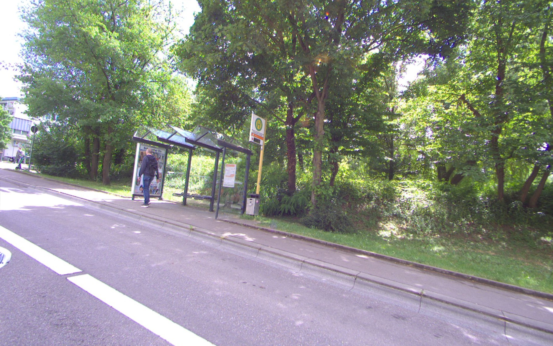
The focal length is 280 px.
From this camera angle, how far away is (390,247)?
7.74m

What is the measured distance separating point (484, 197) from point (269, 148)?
10163 millimetres

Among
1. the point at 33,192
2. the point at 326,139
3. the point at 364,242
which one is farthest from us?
the point at 33,192

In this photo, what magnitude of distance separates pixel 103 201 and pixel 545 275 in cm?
1266

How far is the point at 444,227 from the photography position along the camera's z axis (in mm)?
10582

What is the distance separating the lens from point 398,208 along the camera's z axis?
12.1 meters

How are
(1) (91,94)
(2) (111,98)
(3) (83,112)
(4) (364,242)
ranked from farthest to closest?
(2) (111,98), (1) (91,94), (3) (83,112), (4) (364,242)

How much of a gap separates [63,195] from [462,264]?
41.4ft

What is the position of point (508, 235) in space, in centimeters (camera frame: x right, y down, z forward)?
(783, 179, 964)

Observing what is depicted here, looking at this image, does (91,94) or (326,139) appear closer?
(326,139)

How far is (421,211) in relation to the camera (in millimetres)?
11853

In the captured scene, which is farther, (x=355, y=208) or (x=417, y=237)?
(x=355, y=208)

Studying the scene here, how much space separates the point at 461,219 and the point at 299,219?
6.24 metres

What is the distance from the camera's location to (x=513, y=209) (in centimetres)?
1088

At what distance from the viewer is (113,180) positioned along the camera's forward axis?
2022 cm

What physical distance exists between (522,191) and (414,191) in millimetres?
4090

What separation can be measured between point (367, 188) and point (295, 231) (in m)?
8.12

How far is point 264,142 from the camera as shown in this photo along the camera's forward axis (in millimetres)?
10167

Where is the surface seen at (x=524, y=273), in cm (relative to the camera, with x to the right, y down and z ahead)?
(566, 204, 651)

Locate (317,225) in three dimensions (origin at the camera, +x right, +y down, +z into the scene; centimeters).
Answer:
(135, 144, 958)

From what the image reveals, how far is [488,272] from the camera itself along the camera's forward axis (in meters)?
6.04

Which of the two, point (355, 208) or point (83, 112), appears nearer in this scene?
point (355, 208)

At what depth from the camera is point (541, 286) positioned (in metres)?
5.47
